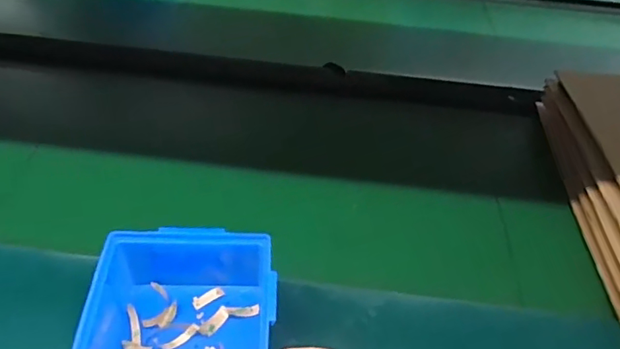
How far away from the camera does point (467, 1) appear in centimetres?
91.2

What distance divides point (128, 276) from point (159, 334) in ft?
0.174

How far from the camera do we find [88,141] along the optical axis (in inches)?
34.32

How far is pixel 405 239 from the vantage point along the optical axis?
51.5 cm

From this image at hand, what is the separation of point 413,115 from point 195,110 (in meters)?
0.349

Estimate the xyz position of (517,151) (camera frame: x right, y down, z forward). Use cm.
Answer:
(27.0, -3.1, 67.5)

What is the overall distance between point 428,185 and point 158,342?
510mm

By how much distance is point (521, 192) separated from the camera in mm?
690

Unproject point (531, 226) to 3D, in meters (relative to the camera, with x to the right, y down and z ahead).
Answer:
(0.224, 0.052, 0.529)

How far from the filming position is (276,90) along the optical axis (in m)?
0.826

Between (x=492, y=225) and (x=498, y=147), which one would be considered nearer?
(x=492, y=225)

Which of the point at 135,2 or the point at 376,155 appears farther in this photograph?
the point at 135,2

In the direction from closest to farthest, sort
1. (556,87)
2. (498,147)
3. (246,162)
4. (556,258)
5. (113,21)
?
(556,258), (556,87), (498,147), (246,162), (113,21)

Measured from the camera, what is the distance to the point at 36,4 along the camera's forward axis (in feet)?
3.389

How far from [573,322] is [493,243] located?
103mm

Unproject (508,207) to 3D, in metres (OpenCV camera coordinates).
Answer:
(0.212, 0.034, 0.555)

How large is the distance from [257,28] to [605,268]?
2.006 ft

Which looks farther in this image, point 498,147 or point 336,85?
point 336,85

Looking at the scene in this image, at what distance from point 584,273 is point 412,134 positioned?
0.343m

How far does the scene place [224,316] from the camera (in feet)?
1.349

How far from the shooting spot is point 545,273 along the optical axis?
48.3 cm

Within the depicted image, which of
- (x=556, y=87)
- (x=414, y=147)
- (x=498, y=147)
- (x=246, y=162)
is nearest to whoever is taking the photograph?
(x=556, y=87)

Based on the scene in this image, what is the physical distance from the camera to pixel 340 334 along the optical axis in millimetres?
412
